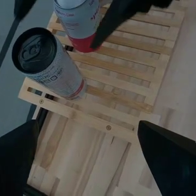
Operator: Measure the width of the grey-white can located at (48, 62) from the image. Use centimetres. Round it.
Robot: Just about 5 cm.
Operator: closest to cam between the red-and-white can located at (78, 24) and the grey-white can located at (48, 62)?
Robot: The grey-white can is nearer the lens.
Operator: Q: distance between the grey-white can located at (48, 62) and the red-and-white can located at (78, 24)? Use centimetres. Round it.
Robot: Approximately 10 cm.
